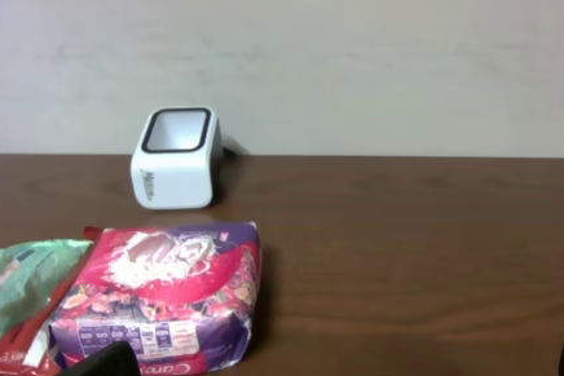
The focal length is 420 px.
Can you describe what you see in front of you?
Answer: I see a dark brown wooden surface against a pale wall. A white device with a black-rimmed window stands near the wall, and a purple and pink package lies closer to me. Beside that package, at the left edge, are green and red packaging, while the right side of the surface is empty.
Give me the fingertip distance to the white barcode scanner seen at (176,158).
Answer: 421 mm.
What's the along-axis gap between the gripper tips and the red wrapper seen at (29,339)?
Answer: 148 mm.
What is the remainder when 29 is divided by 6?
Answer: The remainder is 5
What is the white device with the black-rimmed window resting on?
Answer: The brown wooden surface
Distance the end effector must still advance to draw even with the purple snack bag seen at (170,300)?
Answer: 155 mm.
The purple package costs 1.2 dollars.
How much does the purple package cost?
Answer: The purple package costs 1.2 dollars.
